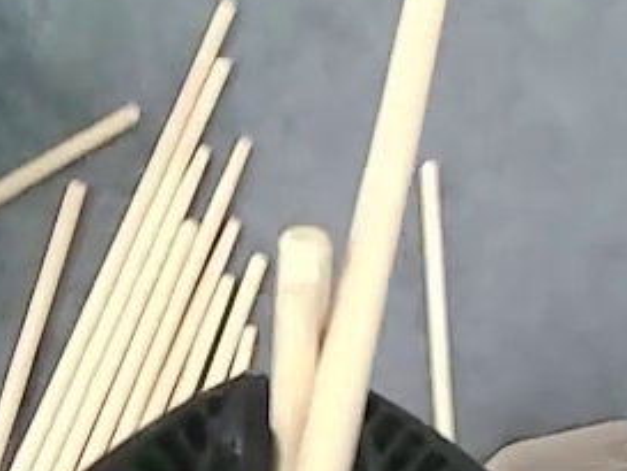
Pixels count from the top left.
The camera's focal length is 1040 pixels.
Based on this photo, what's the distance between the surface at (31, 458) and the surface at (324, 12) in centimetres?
17.7
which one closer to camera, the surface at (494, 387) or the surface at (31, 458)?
surface at (31, 458)
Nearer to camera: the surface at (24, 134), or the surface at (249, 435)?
surface at (249, 435)
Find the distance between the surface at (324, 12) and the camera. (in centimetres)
36.5
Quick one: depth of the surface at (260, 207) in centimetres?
34.1
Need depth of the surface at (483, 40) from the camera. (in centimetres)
38.3
